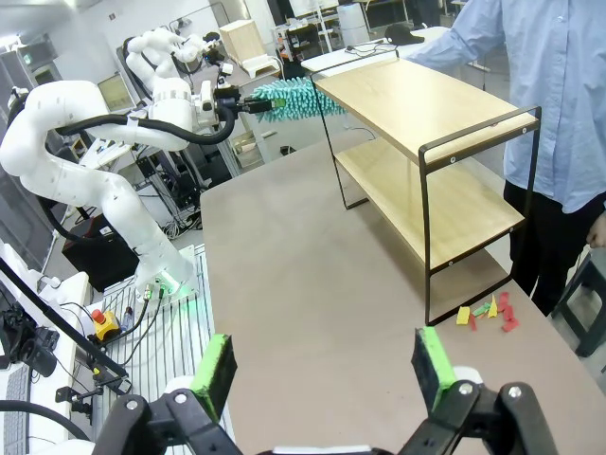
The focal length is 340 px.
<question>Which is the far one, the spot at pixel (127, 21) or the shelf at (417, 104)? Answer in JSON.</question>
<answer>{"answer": "spot at pixel (127, 21)"}</answer>
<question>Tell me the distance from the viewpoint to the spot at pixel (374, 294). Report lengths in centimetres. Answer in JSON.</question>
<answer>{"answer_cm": 66.1}</answer>
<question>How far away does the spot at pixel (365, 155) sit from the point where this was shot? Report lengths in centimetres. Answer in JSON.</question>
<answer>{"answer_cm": 72.9}</answer>
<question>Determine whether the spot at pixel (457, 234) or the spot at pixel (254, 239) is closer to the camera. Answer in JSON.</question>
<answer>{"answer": "spot at pixel (457, 234)"}</answer>
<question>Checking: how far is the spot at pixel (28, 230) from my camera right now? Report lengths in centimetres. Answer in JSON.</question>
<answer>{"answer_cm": 312.9}</answer>
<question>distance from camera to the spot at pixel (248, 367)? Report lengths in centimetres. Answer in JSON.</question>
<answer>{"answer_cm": 62.0}</answer>
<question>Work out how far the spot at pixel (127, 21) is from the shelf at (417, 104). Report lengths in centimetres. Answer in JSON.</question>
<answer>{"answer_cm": 590.9}</answer>
